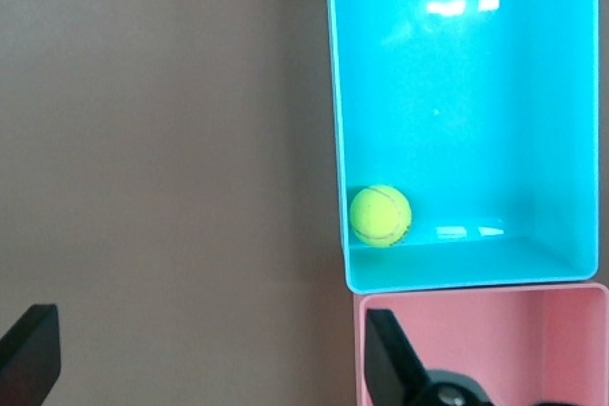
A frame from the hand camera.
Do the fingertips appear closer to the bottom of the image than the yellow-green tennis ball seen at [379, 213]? yes
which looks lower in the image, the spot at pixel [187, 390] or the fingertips the spot at pixel [187, 390]
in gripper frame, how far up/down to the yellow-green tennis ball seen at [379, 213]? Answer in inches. down 2.6 in
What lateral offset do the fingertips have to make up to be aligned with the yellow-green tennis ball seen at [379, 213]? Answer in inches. right 5.8 in
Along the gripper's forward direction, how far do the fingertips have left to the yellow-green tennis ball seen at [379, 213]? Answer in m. around 0.364 m
